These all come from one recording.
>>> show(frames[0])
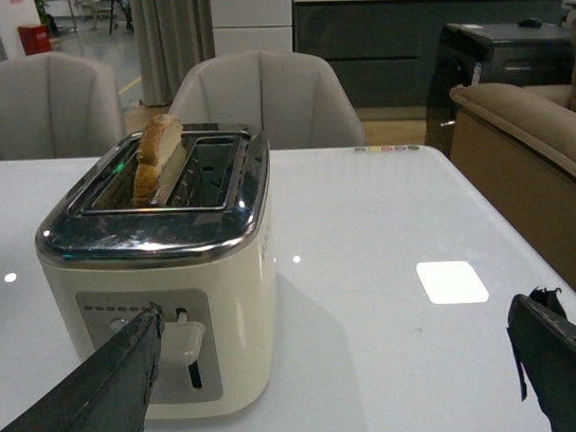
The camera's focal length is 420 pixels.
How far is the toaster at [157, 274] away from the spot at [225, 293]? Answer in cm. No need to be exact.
4
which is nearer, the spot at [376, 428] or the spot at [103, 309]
spot at [103, 309]
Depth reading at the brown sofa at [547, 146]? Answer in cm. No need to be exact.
123
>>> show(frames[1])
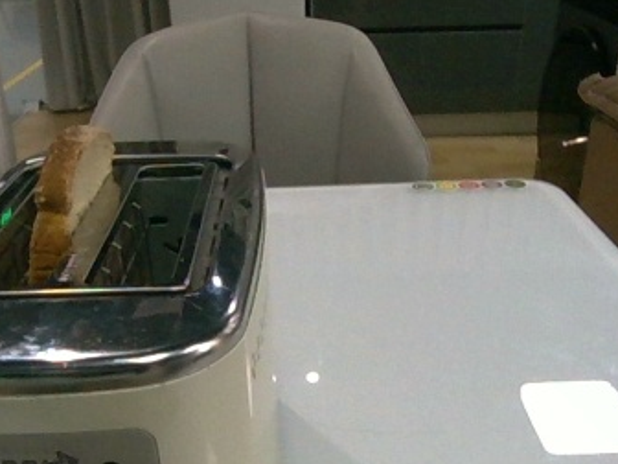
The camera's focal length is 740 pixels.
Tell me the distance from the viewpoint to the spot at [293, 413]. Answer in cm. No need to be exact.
51
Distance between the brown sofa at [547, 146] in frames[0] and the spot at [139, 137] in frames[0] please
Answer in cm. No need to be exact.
122
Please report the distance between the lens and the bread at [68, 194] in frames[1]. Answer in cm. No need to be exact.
33
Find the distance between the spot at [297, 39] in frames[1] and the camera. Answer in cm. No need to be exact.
106
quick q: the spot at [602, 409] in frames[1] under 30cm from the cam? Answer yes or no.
no
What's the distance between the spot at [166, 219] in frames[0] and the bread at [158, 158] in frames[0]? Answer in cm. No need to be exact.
8
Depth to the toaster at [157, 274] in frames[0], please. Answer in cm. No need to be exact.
25
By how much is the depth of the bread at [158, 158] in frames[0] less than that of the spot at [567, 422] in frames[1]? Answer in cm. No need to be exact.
17
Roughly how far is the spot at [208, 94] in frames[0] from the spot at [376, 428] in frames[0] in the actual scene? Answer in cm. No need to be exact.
87
